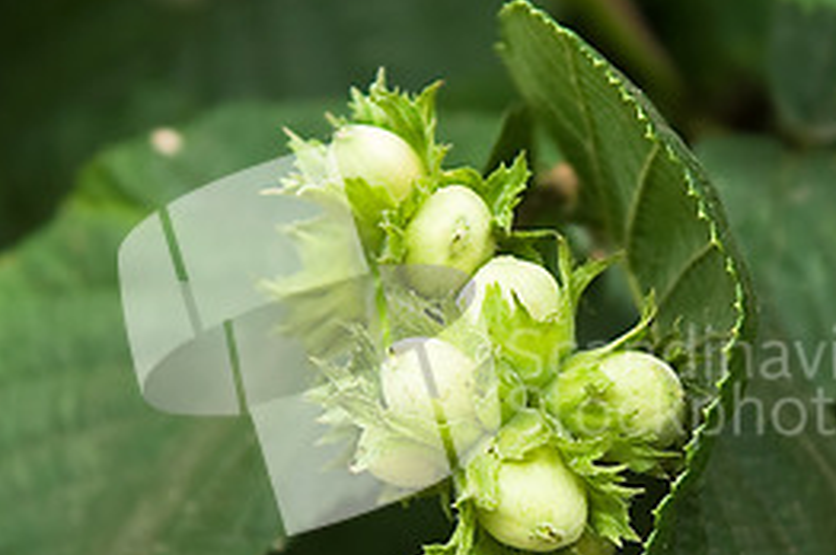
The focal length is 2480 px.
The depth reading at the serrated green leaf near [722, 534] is 37.3cm.
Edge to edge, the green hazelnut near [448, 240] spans 1.6cm.
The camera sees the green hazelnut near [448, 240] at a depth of 36.6cm.
